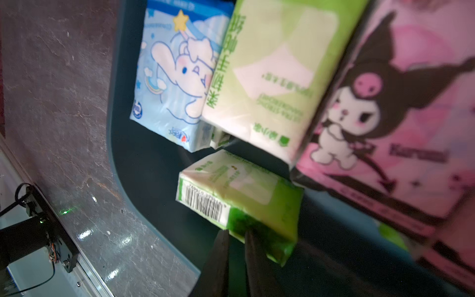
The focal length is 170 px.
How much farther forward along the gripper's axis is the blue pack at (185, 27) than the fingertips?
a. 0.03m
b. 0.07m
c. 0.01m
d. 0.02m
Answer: a.
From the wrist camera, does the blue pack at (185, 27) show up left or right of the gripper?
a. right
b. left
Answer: b.
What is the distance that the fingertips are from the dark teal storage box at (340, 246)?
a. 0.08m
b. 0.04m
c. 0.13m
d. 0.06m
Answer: a.
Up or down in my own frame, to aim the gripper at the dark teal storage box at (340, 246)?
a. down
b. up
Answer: a.
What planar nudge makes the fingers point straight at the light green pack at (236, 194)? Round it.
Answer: 0.00m to the right, 0.02m up
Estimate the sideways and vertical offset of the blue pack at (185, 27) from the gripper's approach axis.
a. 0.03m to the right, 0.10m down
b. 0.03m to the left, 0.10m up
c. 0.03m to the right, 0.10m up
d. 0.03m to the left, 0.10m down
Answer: b.
